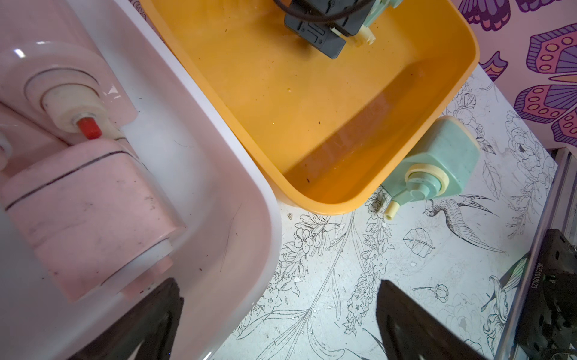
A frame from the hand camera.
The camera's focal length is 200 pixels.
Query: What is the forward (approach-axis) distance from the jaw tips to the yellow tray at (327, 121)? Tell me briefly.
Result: 18.6 cm or so.
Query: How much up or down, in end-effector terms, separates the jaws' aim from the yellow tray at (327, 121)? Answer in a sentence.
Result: The yellow tray at (327, 121) is 3.2 cm up.
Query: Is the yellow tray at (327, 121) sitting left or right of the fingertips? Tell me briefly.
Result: right
